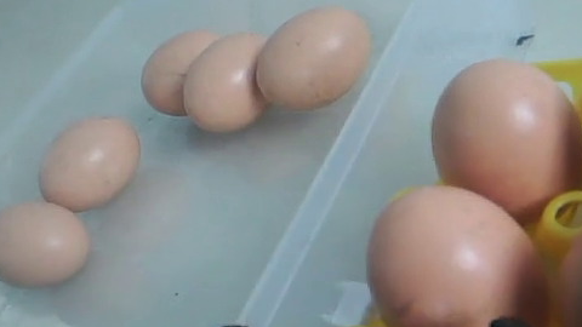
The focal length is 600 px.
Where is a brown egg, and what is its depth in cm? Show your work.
Location: (454, 265)
Edge pixels: (385, 323), (520, 228)
Apparent size = sqrt((520 - 385)^2 + (323 - 228)^2) = 165 px
Real size: about 3.8 cm
Depth = focal length * real size / apparent size = 600 * 3.8 / 165 = 13.8 cm
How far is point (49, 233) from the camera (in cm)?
27.9
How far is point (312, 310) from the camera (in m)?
0.230
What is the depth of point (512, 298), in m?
0.127
